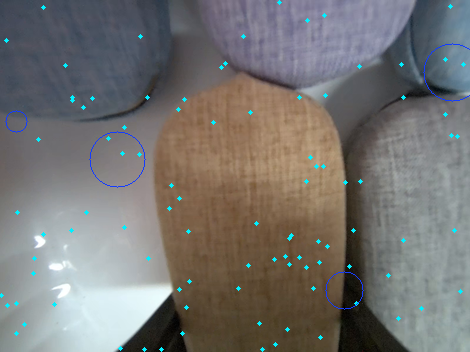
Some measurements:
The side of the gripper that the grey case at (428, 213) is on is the right.
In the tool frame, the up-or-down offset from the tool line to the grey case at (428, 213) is 5 centimetres up.
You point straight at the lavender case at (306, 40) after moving 1 centimetre right and 9 centimetres up.
